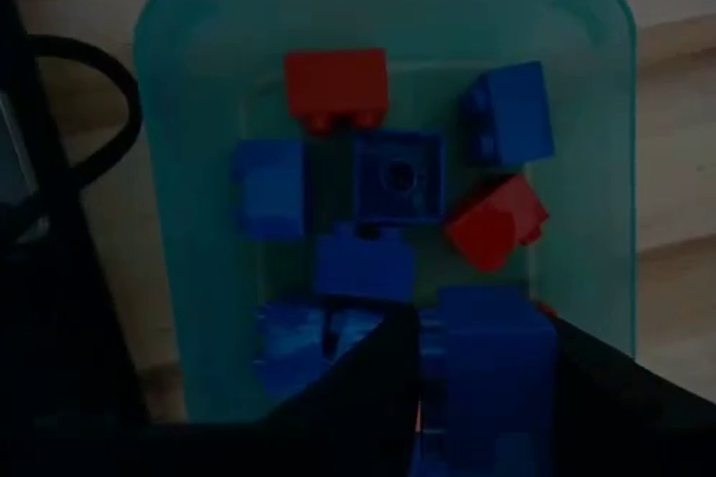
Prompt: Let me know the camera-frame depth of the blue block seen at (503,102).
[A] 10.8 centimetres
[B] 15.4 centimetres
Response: [B] 15.4 centimetres

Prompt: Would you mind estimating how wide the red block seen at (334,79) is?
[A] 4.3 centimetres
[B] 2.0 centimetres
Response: [B] 2.0 centimetres

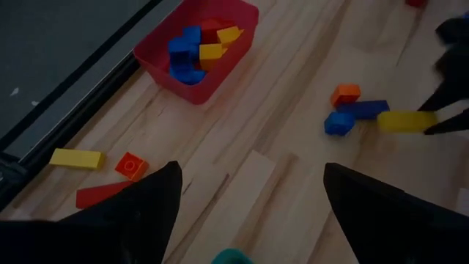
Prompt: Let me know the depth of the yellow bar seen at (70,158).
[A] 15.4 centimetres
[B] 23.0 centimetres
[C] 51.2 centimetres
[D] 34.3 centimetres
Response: [D] 34.3 centimetres

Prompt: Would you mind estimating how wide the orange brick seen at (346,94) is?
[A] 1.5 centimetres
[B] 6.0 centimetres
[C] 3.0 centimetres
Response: [C] 3.0 centimetres

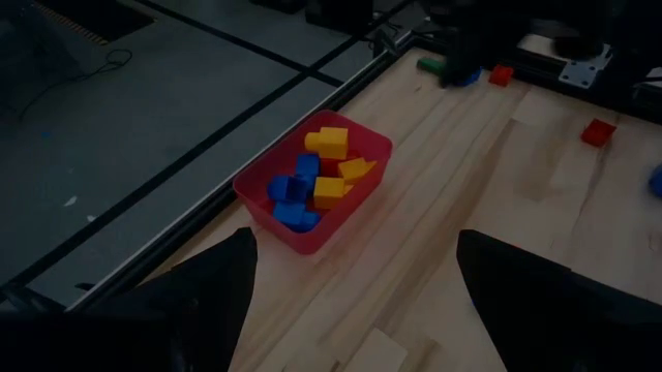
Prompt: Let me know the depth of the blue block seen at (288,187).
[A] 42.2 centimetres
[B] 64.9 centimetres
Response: [A] 42.2 centimetres

